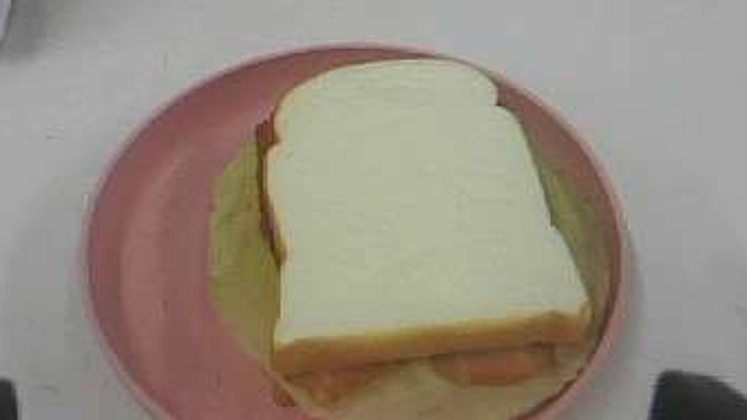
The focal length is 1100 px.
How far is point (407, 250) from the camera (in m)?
0.39
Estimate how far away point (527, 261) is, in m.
0.38
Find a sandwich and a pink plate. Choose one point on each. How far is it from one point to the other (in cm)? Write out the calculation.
Sandwich: pixel (414, 268), depth ≈ 38.3 cm
Pink plate: pixel (155, 321), depth ≈ 42.3 cm
Gap in the image plane ≈ 9.9 cm
Depth gap = 42.3 − 38.3 = 4.0 cm
Total distance = √(gap in the image plane² + depth gap²) = √(9.9² + 4.0²) = 10.7 cm
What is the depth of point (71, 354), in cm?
41.6
